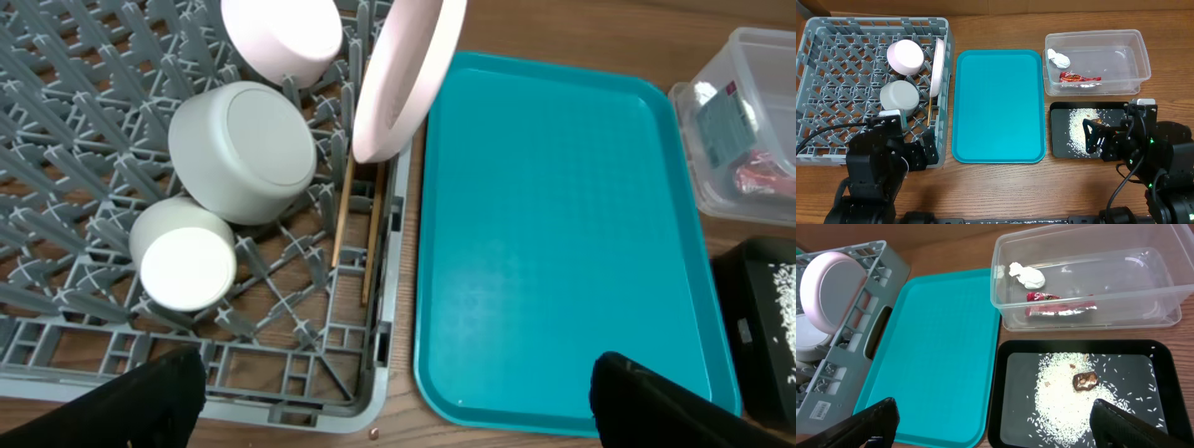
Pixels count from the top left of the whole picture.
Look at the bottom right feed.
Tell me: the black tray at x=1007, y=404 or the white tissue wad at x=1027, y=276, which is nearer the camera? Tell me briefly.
The black tray sits closer.
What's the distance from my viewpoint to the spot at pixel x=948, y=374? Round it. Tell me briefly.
Depth: 43 cm.
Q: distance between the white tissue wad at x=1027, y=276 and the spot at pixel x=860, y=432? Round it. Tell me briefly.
That's roughly 43 cm.
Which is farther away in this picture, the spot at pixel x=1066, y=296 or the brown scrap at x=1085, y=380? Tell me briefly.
Looks like the spot at pixel x=1066, y=296.
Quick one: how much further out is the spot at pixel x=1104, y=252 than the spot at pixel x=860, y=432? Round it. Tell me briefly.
About 37 cm.
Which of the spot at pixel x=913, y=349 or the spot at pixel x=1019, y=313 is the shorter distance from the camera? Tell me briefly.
Pretty sure it's the spot at pixel x=1019, y=313.
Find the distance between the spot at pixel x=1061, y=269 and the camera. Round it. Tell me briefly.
I'd estimate 47 cm.
